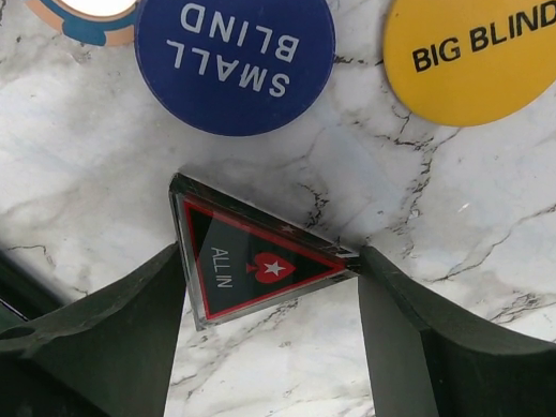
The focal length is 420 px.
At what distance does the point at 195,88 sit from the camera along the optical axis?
0.105 m

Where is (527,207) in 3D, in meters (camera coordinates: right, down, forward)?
(0.083, 0.000, 0.135)

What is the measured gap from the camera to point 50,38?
0.351 ft

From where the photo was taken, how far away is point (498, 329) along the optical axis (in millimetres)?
76

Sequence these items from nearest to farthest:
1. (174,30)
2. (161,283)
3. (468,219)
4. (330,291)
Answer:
1. (174,30)
2. (161,283)
3. (468,219)
4. (330,291)

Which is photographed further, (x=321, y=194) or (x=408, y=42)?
(x=321, y=194)

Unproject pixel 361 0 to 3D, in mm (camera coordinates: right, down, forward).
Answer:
(20, -50, 98)

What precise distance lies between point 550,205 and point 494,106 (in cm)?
4.7

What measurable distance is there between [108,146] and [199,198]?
0.031 metres

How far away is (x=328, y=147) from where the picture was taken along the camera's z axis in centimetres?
12.4

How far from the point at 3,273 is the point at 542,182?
18.7 centimetres

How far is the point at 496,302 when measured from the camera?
0.166 meters

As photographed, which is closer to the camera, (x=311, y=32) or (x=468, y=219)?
(x=311, y=32)

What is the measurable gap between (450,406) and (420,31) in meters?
0.082

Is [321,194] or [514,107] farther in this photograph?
[321,194]

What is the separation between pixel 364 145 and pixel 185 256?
6.8 centimetres

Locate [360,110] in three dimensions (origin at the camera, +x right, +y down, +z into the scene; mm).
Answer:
(23, -27, 116)

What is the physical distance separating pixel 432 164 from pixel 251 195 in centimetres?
5.7

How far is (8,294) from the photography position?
0.501ft

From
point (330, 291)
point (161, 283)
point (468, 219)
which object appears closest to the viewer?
point (161, 283)

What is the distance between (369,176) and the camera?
13.0 cm

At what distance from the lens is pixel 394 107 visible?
11.5 cm

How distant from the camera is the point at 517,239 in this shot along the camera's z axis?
0.144 meters
